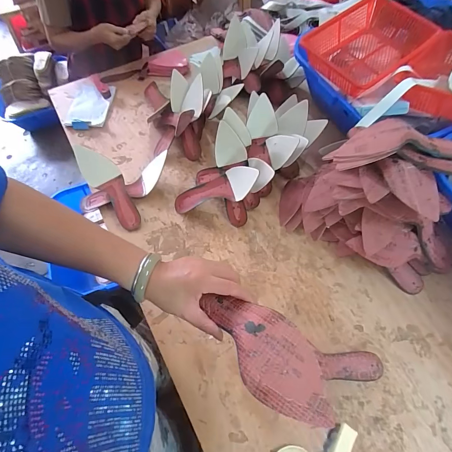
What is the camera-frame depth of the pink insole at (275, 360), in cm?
35.7
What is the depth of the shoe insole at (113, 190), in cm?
80.9
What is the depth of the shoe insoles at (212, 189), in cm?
74.9
